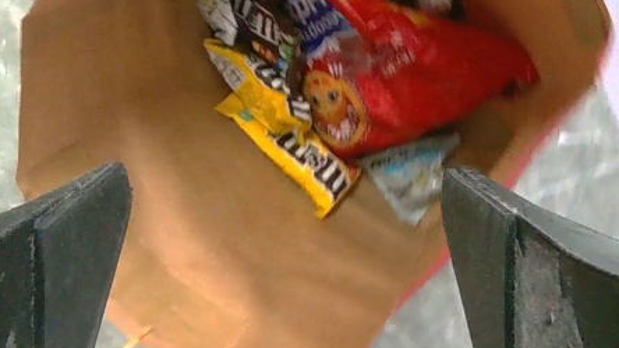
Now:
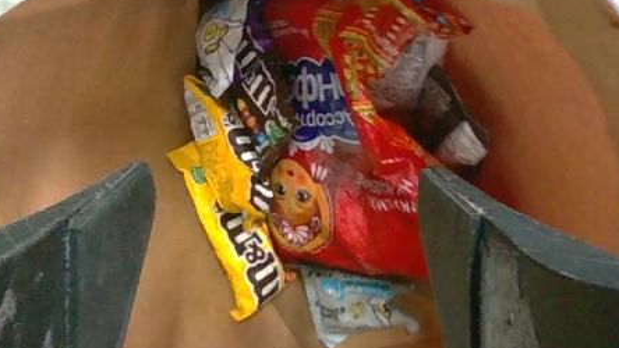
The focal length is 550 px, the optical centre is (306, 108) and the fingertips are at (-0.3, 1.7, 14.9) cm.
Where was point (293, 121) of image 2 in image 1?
[295, 34]
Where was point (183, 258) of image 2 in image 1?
[257, 181]
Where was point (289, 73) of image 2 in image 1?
[282, 3]
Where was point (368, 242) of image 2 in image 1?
[397, 108]
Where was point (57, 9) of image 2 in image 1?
[70, 1]
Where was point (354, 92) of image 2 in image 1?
out of view
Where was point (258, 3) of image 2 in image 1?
out of view
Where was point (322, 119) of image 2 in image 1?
[320, 25]
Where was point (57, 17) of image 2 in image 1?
[74, 10]
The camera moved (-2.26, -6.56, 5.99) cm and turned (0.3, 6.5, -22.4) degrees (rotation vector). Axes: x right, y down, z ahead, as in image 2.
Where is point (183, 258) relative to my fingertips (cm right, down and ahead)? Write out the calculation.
Same point in image 1: (257, 181)
Lens distortion: small
Corrected for the turn = (257, 181) rotated by (-0.3, -6.5, 22.4) degrees = (169, 148)
Shift in y = 148 - 258 = -110 px
Pixels from centre = 148 - 108 = 40 px
Depth = (focal length · move down - pixels from centre · move ahead) / shift = (550 · (-6.56) - 40 · 5.99) / (-110) = (-3608 - 239.6) / (-110) = -3847.6 / (-110) = 35.0 cm
Right of the camera = (x - centre x) · depth / focal length = (183 - 306) · 35.0 / 550 = -7.8 cm
Down from the camera = (y - centre y) · depth / focal length = (258 - 108) · 35.0 / 550 = 9.5 cm
From the fingertips = (right, down, depth) - fingertips = (-7.8, 9.5, 35.0) - (-0.3, 1.7, 14.9) = (-7.5, 7.8, 20.1) cm
Between the fingers? no
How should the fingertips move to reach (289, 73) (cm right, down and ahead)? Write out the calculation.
Same point in image 1: (282, 3)
Lens distortion: small
Corrected for the turn = (282, 3) rotated by (-0.3, -6.5, 22.4) degrees = (262, -8)
Shift in y = -8 - 73 = -81 px
Pixels from centre = -8 - 108 = -116 px
Depth = (focal length · move down - pixels from centre · move ahead) / shift = (550 · (-6.56) - (-116) · 5.99) / (-81) = (-3608 - (-694.84)) / (-81) = -2913.16 / (-81) = 36.0 cm
Right of the camera = (x - centre x) · depth / focal length = (289 - 306) · 36.0 / 550 = -1.1 cm
Down from the camera = (y - centre y) · depth / focal length = (73 - 108) · 36.0 / 550 = -2.3 cm
From the fingertips = (right, down, depth) - fingertips = (-1.1, -2.3, 36.0) - (-0.3, 1.7, 14.9) = (-0.8, -4.0, 21.1) cm
Between the fingers? no
